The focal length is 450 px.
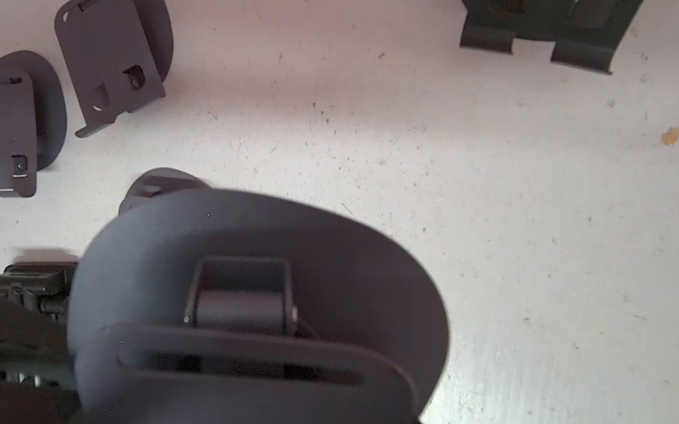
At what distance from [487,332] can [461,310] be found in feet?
0.05

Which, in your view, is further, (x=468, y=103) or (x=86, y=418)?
(x=468, y=103)

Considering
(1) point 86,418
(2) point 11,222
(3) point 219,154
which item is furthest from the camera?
(2) point 11,222

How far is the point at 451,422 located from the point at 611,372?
8.0cm

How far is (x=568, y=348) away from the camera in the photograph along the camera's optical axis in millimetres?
259

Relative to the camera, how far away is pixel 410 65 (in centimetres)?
25.0

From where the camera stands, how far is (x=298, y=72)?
25.8 cm

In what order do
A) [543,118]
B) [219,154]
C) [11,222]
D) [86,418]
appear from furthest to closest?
[11,222] → [219,154] → [543,118] → [86,418]

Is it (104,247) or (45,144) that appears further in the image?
(45,144)

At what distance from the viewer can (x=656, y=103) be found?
238 mm

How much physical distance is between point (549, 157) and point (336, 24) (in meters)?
0.13

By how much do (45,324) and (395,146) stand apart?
0.19 m

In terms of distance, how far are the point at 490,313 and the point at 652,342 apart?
69mm

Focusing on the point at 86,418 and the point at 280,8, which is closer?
the point at 86,418

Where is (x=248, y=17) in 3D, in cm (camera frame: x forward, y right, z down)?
(25.7, -5.5, -11.0)

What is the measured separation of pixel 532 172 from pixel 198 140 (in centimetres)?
18.7

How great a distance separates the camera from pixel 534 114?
245mm

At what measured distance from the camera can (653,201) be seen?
0.801 feet

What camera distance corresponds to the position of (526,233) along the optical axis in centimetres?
25.4

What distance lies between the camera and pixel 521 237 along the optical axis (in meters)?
0.26

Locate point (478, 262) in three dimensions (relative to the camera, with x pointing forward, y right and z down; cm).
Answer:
(25.9, 7.0, 2.3)

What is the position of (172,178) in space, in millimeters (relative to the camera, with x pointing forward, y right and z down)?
(277, -110, -21)

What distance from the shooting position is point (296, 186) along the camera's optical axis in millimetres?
267
